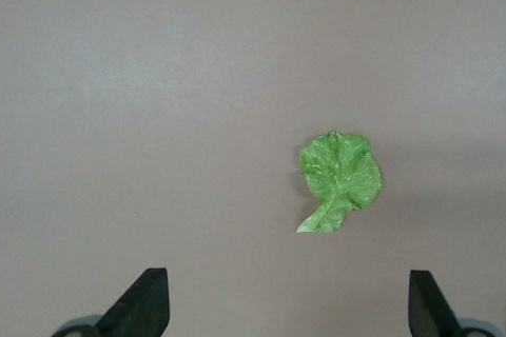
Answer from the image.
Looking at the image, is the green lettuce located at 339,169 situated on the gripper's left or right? It's right for the green lettuce located at 339,169.
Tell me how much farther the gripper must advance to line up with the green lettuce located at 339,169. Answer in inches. Something like 17.5 inches.
